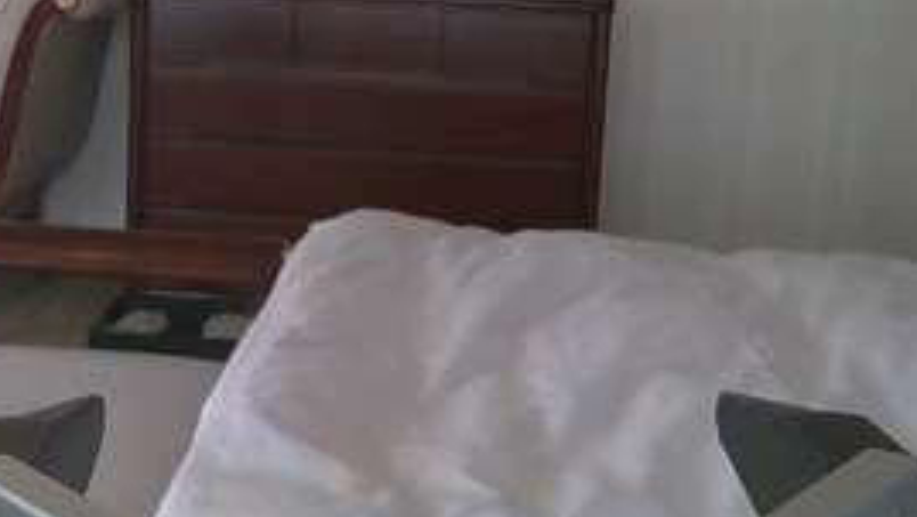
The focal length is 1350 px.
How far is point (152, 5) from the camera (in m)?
3.215
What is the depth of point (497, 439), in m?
1.037
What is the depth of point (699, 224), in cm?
371.4
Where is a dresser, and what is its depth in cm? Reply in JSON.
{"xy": [302, 94], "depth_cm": 323.2}
